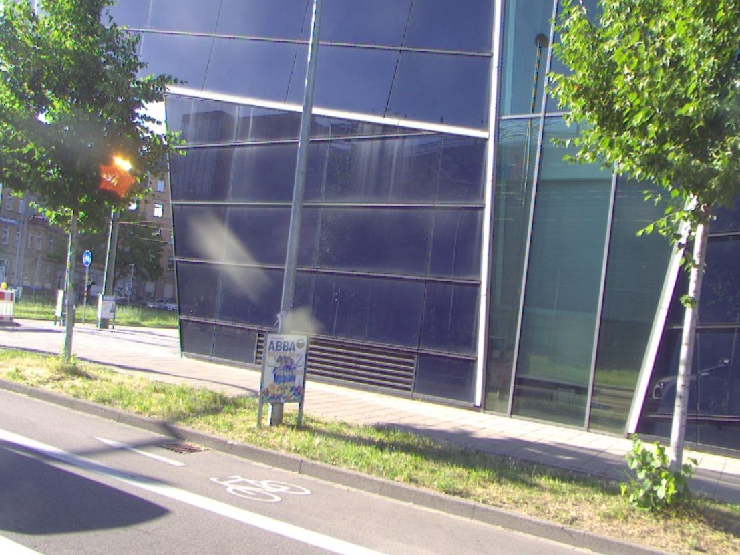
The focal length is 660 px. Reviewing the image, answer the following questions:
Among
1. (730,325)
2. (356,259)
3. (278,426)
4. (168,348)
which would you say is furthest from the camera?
(168,348)

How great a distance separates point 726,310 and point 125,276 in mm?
74885

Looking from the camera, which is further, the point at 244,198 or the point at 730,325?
the point at 244,198

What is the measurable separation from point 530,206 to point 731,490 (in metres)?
5.72

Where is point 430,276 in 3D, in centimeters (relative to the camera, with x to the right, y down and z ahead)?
(116, -1, 1262)

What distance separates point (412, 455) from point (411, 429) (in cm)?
165

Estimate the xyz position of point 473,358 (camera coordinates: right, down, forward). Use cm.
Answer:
(190, 143, 1198)

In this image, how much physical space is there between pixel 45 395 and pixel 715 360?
32.6 ft

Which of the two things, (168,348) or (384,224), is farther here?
(168,348)

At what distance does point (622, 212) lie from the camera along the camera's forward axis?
10.9 meters

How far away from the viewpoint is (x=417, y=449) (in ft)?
26.6

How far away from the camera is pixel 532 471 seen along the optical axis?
7631 mm

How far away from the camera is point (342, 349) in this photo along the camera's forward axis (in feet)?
49.1

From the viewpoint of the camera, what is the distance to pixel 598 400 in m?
10.7

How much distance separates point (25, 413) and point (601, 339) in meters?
8.63

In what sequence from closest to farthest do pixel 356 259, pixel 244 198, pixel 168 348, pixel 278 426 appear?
pixel 278 426, pixel 356 259, pixel 244 198, pixel 168 348

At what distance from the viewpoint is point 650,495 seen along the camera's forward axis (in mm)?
6039

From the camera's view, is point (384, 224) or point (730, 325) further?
point (384, 224)

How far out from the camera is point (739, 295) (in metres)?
9.86

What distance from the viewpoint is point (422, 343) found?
41.2ft

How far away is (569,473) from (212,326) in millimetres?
9913

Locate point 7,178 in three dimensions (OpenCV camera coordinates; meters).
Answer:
(-6.04, -1.57, 11.21)

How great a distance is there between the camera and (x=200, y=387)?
11374mm
